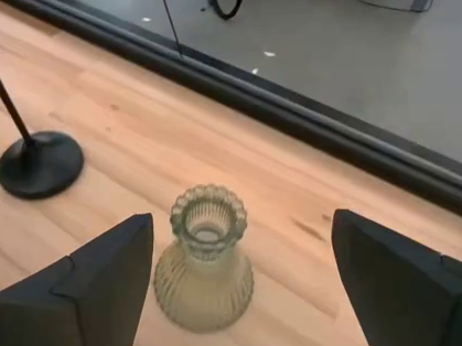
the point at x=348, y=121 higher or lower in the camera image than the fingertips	higher
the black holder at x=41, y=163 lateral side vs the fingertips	left
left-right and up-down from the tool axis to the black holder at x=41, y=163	left: 15.1 centimeters, down: 4.6 centimeters
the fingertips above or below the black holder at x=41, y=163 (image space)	below
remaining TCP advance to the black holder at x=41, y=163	17.7 centimeters
